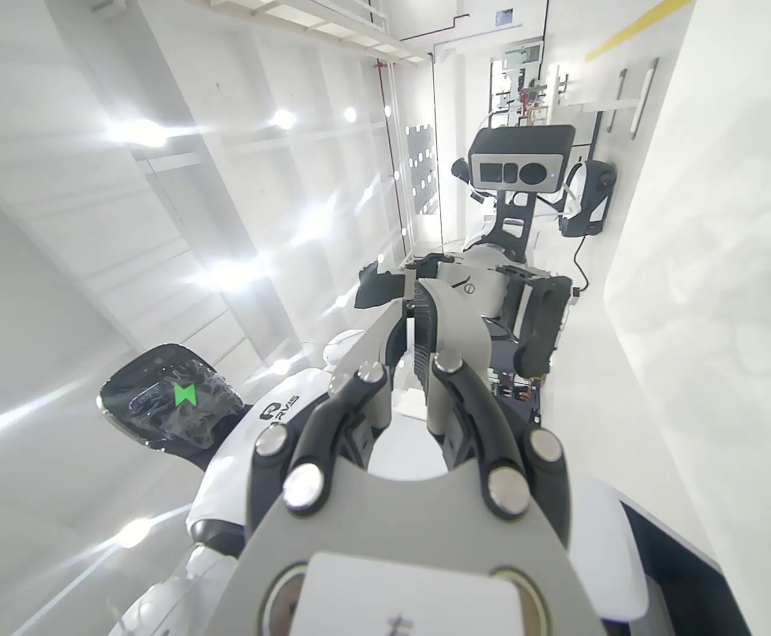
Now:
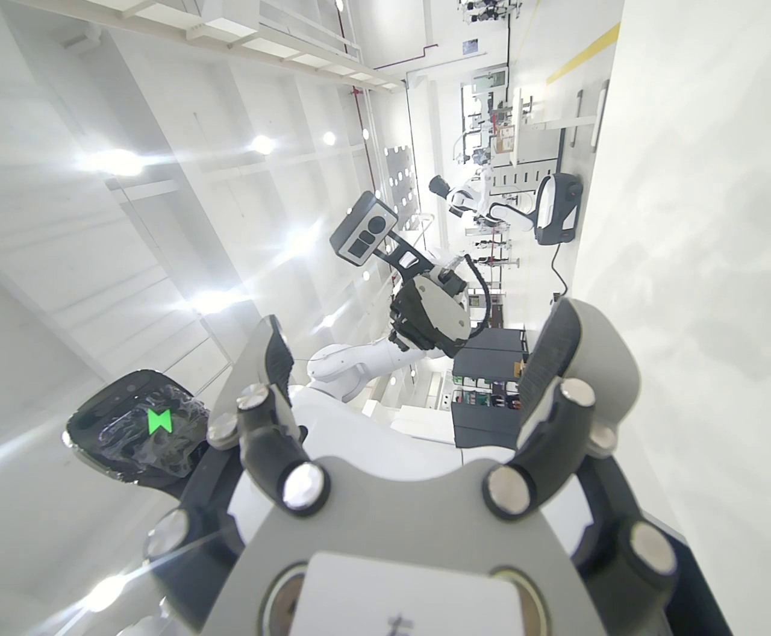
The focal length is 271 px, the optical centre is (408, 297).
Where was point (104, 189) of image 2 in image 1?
[131, 159]
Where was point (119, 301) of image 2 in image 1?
[144, 270]
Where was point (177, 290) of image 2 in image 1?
[198, 262]
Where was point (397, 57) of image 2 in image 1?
[425, 28]
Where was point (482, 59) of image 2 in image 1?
[516, 32]
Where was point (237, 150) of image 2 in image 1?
[258, 124]
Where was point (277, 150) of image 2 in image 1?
[297, 125]
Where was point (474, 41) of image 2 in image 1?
[509, 11]
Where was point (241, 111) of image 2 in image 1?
[263, 83]
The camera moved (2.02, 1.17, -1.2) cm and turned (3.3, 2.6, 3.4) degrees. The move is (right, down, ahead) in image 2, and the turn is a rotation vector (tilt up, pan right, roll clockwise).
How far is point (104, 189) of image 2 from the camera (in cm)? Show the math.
In image 1: (131, 159)
Lens distortion: small
With the camera's turn undone = (131, 159) rotated by (-3.3, -2.6, -3.4) degrees = (105, 189)
Shift in x = 105 - 104 = 1 px, too small to triangulate
Depth ≈ 301.0 cm
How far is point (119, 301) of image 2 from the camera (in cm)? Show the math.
In image 1: (144, 270)
Lens distortion: small
With the camera's turn undone = (144, 270) rotated by (-3.3, -2.6, -3.4) degrees = (119, 302)
Shift in y = 302 - 301 = 1 px, too small to triangulate
Depth ≈ 313.3 cm
